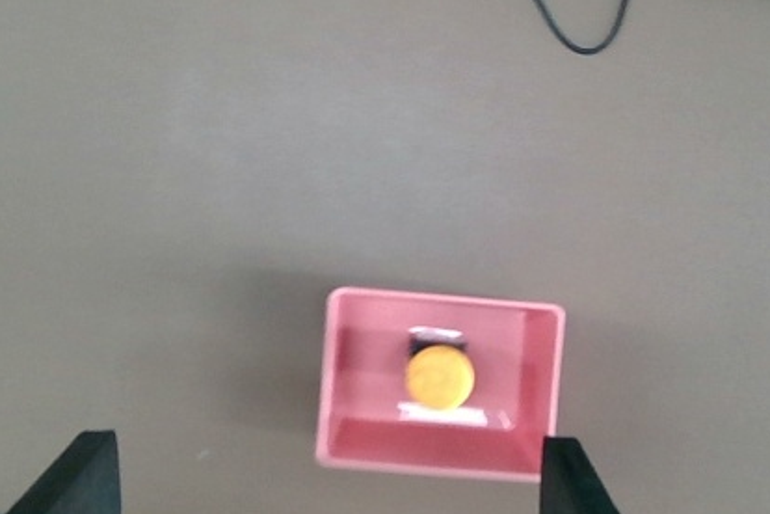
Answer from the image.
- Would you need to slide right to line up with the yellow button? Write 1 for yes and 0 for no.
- 1
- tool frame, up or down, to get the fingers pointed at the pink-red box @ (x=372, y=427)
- down
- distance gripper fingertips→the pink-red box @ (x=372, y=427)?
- approx. 34.8 centimeters
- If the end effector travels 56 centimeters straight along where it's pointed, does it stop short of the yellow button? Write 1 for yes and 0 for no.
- 0
